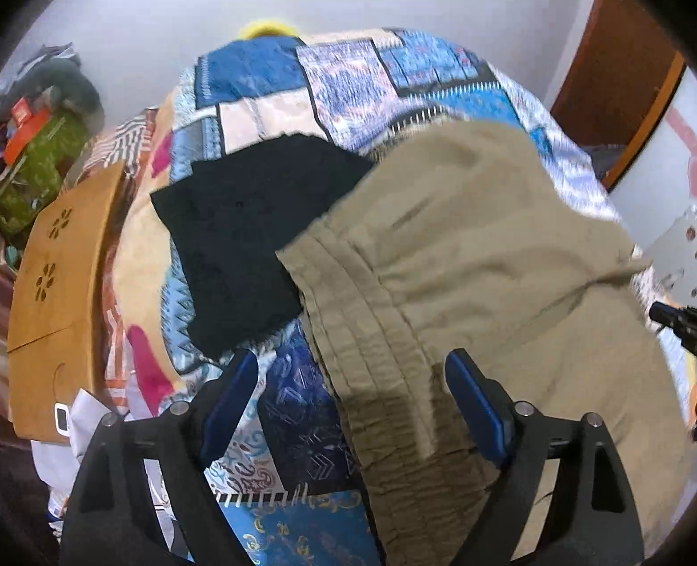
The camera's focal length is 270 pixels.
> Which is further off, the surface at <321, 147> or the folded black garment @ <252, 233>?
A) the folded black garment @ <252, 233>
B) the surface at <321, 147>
B
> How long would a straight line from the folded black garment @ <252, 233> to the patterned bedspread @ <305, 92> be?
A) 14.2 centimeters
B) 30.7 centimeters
B
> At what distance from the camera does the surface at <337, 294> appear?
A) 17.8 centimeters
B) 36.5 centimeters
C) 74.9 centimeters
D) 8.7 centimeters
A
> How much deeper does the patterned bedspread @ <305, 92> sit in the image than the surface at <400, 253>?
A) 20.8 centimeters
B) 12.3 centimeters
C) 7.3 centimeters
A
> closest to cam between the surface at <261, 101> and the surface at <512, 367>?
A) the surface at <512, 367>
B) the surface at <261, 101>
A
